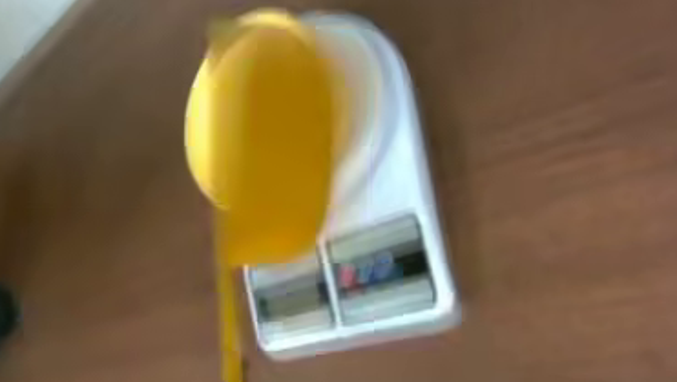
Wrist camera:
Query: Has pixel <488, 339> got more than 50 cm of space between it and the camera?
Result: No.
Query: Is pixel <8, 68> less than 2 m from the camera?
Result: Yes.
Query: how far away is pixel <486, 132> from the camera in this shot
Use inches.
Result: Approximately 14.5 in.
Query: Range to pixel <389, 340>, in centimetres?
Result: Roughly 37.8 cm.
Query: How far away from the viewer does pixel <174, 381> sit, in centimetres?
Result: Its depth is about 49.5 cm.
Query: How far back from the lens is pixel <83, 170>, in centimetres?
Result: Pixel <83, 170> sits about 65.5 cm away.
